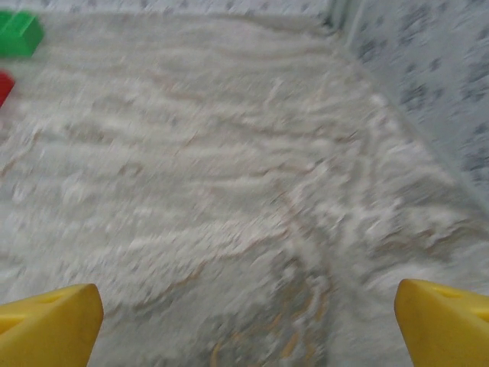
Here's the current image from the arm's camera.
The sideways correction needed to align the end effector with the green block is 20 cm left.
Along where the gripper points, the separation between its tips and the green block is 23 cm.
